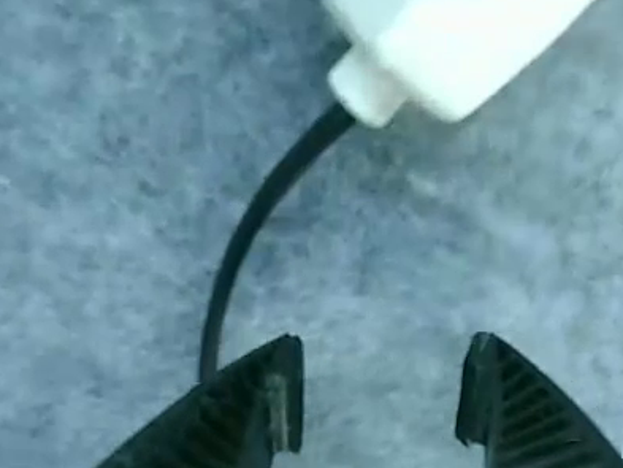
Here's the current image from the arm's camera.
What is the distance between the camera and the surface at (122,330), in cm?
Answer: 13.3 cm
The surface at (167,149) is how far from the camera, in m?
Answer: 0.122 m
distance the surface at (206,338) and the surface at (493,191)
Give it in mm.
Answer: 57 mm
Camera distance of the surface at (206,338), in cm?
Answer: 13.1 cm
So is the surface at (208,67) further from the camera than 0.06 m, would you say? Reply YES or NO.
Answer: YES
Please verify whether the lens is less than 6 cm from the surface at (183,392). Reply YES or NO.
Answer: NO
